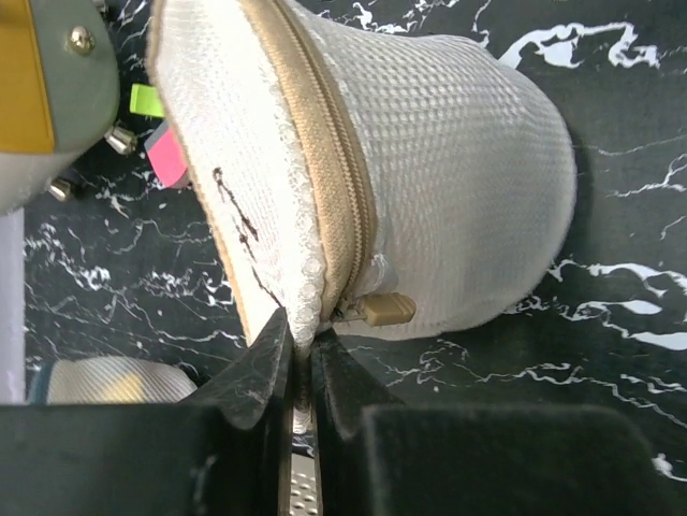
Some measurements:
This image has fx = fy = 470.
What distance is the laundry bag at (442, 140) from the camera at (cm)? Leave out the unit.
15.1
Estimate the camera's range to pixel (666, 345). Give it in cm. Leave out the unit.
23.7
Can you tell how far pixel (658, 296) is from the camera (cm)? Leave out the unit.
23.8
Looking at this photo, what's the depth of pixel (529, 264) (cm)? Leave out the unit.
23.2
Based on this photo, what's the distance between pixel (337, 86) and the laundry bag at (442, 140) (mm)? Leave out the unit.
50
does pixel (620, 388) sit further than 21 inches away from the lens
nope
